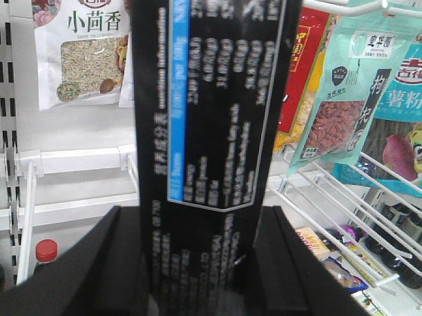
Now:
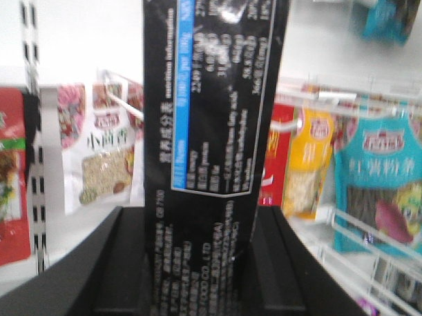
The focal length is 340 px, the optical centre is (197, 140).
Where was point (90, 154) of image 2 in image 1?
[72, 38]
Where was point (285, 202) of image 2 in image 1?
[295, 125]
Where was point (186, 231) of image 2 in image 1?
moved
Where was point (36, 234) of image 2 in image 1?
[5, 131]
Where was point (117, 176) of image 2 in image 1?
[106, 72]
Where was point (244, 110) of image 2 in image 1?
moved
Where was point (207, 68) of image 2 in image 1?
moved
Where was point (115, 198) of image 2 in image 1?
[102, 98]
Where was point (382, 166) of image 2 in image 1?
[405, 99]
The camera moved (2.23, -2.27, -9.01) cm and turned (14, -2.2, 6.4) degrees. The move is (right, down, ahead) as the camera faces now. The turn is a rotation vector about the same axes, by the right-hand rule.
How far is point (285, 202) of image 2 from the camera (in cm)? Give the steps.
In image 1: (295, 125)
Lens distortion: small
With the camera's turn undone = (295, 125) rotated by (-14, 2.2, -6.4) degrees = (313, 197)
Shift in x = 313 - 285 = 28 px
Pixels from centre = 313 - 197 = 116 px
Depth = (focal length * move right - pixels from centre * move ahead) / shift = (340 * 2.23 - 116 * (-9.01)) / 28 = (758.2 - (-1045.16)) / 28 = 1803.36 / 28 = 64.4 cm
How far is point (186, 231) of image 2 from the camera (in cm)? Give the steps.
In image 1: it moved, so can't triangulate
Depth ~ 8.8 cm
